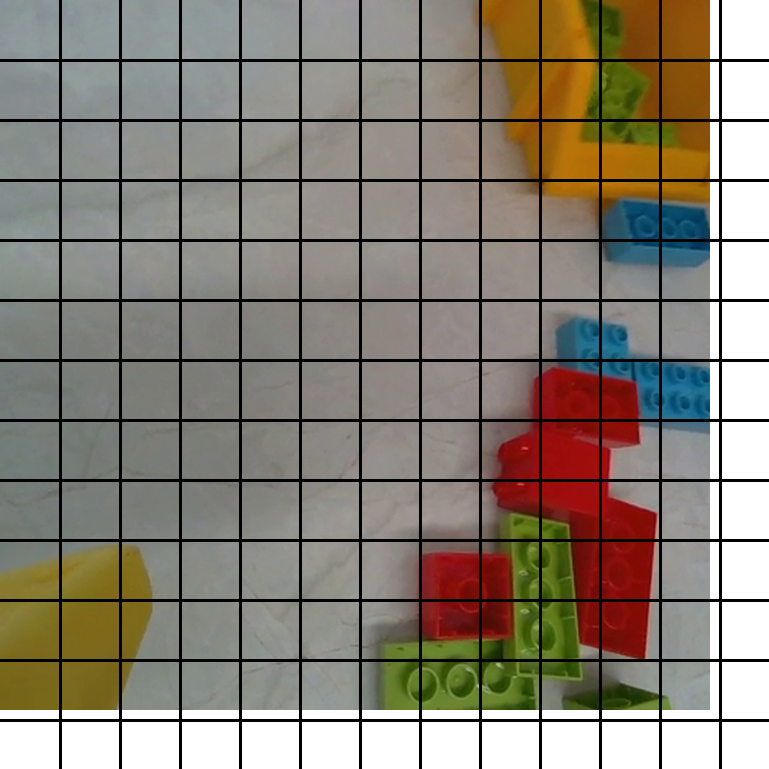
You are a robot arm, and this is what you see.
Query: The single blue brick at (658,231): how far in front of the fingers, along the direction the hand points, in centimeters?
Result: 26.2 cm.
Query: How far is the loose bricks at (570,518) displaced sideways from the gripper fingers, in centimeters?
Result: 6.4 cm right.
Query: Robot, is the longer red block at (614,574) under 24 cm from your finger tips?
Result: Yes.
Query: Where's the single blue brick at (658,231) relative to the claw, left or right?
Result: Right.
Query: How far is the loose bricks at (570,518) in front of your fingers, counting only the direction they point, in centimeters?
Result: 13.6 cm.
